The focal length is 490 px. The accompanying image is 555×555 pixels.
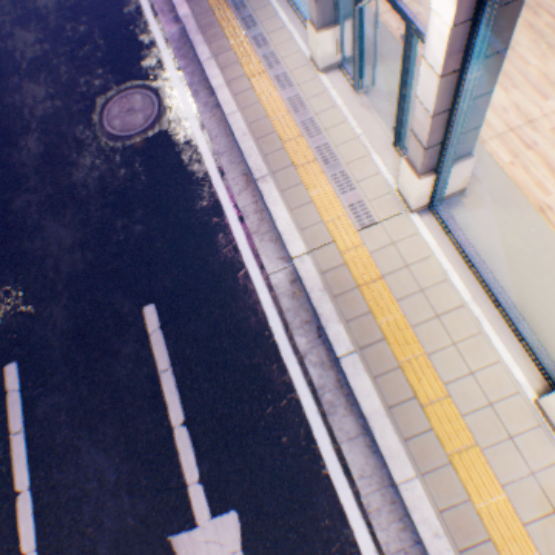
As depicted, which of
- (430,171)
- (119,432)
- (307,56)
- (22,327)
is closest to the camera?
(430,171)

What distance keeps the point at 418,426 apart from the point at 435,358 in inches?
30.1

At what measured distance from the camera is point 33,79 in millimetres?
8943

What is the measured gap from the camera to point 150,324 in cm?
687

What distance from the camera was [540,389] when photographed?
5.85 meters

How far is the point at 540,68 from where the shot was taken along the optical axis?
23.8ft

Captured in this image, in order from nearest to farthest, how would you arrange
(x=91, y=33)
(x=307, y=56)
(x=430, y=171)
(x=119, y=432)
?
(x=430, y=171), (x=119, y=432), (x=307, y=56), (x=91, y=33)

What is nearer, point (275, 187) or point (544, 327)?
point (544, 327)

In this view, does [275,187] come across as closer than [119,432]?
No

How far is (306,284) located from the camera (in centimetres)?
656

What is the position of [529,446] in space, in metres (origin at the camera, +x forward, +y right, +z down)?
(5.68, 2.53, 1.64)

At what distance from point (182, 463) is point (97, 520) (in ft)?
3.79

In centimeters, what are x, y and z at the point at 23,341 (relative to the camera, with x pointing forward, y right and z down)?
(703, -367, 89)

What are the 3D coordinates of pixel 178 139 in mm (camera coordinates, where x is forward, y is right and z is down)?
(7928, -1691, -2343)

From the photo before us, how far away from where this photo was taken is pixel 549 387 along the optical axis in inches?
230

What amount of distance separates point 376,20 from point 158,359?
649 cm

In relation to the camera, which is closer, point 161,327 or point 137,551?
point 137,551

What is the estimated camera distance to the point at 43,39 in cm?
934

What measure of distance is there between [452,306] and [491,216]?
1.33 m

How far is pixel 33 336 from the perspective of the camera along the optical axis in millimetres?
7030

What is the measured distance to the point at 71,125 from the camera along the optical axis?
8365 mm

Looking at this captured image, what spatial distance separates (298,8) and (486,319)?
19.7 feet

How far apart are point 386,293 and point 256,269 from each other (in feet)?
5.75
